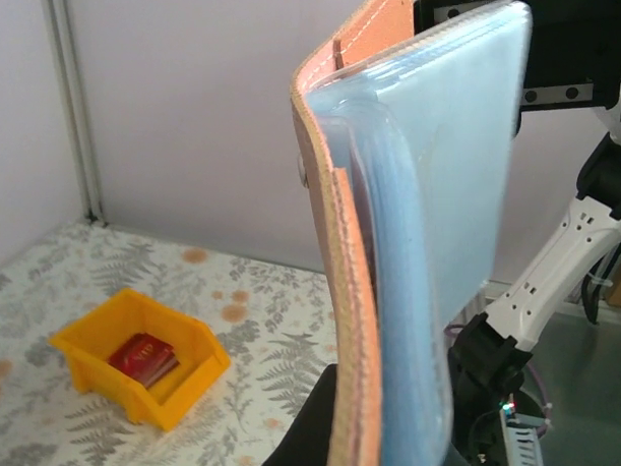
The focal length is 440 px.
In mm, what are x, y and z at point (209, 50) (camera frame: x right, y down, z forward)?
(-166, -306, 753)

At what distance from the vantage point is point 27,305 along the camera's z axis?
71.5 centimetres

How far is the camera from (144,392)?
520 millimetres

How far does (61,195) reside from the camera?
2.906 ft

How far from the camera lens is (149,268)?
32.10 inches

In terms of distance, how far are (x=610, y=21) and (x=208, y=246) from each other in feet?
2.83

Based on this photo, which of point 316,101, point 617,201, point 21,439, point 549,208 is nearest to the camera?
point 316,101

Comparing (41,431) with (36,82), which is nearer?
(41,431)

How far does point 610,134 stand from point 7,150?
862mm

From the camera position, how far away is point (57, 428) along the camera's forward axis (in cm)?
55.2

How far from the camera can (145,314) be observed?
2.101 feet

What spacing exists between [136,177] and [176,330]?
0.42m

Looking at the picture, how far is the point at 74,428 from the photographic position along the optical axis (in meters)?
0.55

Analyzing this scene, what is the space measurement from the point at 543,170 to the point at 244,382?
1.953 feet

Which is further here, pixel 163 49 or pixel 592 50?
pixel 163 49

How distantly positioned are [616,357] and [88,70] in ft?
3.46

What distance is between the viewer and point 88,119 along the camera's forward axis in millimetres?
870

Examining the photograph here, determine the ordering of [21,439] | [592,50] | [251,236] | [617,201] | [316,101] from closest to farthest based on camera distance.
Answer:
[316,101]
[592,50]
[617,201]
[21,439]
[251,236]

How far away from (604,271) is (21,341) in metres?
0.96

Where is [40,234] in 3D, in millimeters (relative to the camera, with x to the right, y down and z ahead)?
(-489, 2, 855)

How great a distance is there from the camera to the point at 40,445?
535 mm

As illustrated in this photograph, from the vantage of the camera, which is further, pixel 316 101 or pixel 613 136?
pixel 613 136

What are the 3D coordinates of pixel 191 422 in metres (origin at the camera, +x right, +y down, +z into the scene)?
(-0.146, 0.237, 0.569)
